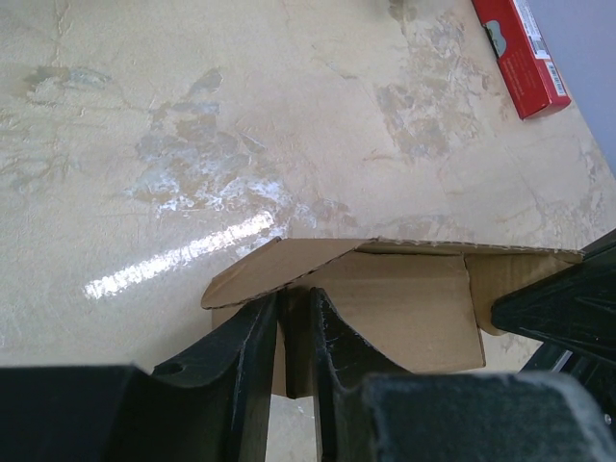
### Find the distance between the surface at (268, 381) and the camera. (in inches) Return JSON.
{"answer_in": 4.3}

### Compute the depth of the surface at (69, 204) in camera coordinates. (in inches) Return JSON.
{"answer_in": 8.1}

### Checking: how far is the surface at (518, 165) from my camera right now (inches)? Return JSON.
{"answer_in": 17.1}

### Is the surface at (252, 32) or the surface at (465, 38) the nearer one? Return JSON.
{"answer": "surface at (252, 32)"}

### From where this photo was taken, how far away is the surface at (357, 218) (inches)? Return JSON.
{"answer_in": 11.8}

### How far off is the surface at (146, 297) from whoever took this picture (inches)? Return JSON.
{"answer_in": 8.4}

